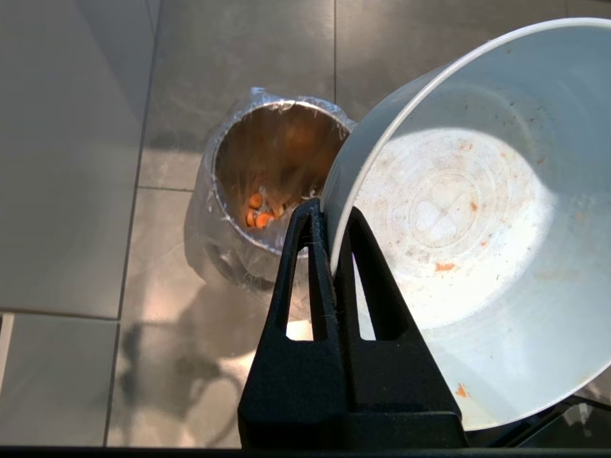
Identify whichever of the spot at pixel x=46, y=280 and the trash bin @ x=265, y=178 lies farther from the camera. the trash bin @ x=265, y=178
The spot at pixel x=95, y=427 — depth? about 50.3 centimetres
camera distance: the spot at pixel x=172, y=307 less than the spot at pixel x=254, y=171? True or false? false
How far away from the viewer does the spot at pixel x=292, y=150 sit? about 56.3 centimetres
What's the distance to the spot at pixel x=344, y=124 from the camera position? about 51.6 centimetres
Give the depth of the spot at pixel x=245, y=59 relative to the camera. about 82.4 centimetres
